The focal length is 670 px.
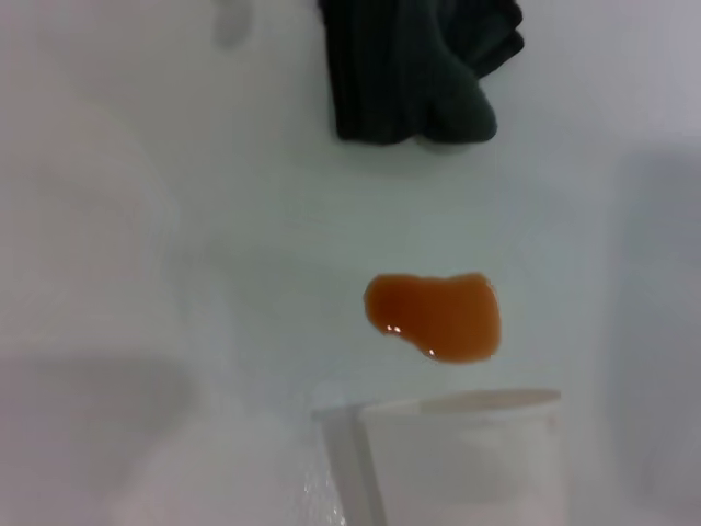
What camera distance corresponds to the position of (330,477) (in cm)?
25.7

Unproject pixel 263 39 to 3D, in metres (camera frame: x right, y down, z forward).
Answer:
(-0.036, -0.102, 0.303)

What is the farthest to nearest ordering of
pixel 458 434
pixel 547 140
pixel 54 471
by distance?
pixel 547 140 > pixel 458 434 > pixel 54 471

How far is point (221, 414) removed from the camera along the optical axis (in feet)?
0.834

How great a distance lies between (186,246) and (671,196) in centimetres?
23.4

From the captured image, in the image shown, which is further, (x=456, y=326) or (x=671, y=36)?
(x=671, y=36)

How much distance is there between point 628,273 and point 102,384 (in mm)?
234

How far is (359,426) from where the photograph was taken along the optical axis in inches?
10.43

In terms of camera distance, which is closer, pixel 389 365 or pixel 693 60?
pixel 389 365

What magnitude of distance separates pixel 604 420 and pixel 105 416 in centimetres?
20.4

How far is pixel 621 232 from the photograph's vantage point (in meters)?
0.319

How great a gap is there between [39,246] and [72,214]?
0.056 ft

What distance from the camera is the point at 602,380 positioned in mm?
295

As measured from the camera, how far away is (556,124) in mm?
328

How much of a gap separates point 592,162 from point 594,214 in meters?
0.027

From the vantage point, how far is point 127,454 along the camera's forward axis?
0.243 metres

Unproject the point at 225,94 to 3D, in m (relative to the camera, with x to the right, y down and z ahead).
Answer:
(-0.051, -0.074, 0.291)

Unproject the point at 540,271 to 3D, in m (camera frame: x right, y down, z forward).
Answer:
(0.089, 0.002, 0.303)

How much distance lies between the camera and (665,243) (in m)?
0.323

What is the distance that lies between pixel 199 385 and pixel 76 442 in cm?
4.7

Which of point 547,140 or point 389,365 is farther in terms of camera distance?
point 547,140

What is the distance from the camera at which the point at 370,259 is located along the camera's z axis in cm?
28.6

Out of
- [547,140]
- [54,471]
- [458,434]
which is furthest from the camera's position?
[547,140]
